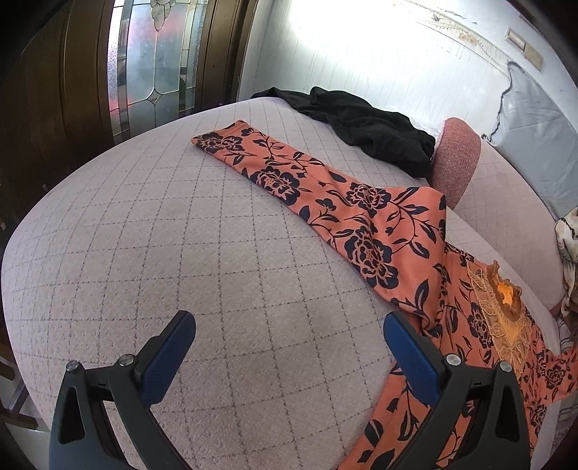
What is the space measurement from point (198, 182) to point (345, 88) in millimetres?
754

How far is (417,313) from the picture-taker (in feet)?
0.548

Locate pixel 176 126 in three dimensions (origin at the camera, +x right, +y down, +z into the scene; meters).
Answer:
(-0.214, -0.233, 0.338)

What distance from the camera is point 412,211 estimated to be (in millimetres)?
233

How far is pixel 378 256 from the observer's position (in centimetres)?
22.7

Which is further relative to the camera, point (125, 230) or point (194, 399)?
point (125, 230)

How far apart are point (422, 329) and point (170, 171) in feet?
1.101

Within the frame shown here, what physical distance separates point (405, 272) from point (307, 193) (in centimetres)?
14.7

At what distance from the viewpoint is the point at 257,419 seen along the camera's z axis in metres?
0.110

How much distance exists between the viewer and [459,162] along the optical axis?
15.67 inches

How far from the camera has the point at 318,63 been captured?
0.646 metres

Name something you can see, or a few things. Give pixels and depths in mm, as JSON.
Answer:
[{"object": "pale quilted bed", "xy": [181, 253], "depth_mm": 177}, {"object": "pink bolster", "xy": [455, 159], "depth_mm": 404}, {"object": "black garment", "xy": [365, 127], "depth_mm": 395}]

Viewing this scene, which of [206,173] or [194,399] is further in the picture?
[206,173]

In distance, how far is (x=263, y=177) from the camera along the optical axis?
0.260 m

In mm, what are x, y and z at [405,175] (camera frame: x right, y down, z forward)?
(255, -159, 415)

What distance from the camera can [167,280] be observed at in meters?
0.158

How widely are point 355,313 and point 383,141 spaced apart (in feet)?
1.176

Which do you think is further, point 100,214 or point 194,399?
point 100,214
